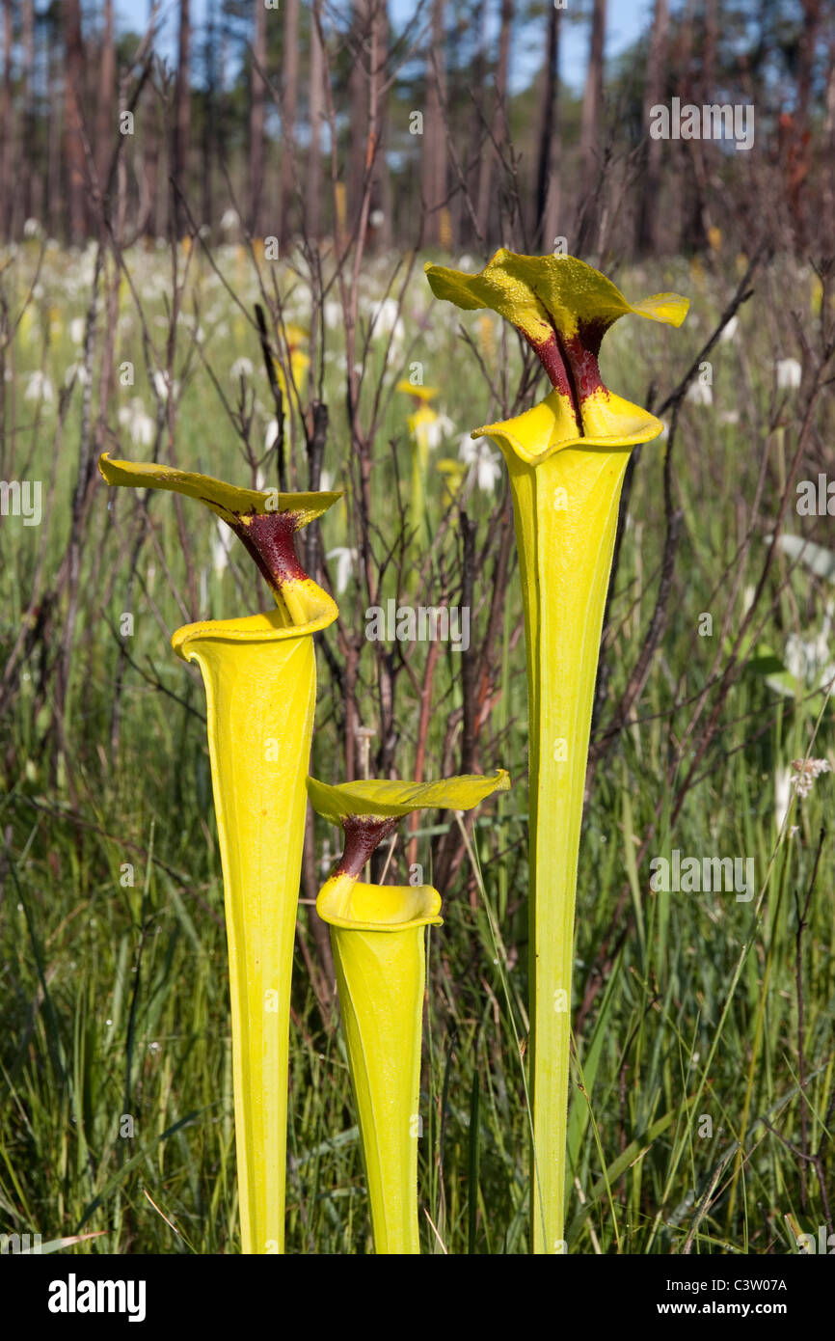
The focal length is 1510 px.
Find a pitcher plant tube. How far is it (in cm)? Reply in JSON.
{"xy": [560, 618], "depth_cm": 79.0}
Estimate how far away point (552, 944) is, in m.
0.805
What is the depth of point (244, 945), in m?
0.799
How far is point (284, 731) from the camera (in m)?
0.799
